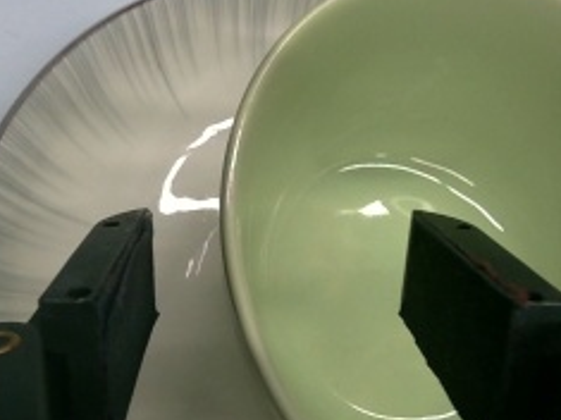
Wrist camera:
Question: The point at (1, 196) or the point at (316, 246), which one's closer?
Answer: the point at (1, 196)

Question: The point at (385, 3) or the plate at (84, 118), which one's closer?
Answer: the point at (385, 3)

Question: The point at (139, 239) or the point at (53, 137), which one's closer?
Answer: the point at (139, 239)

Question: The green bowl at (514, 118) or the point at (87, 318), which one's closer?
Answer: the point at (87, 318)

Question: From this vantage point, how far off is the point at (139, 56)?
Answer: approx. 147 millimeters

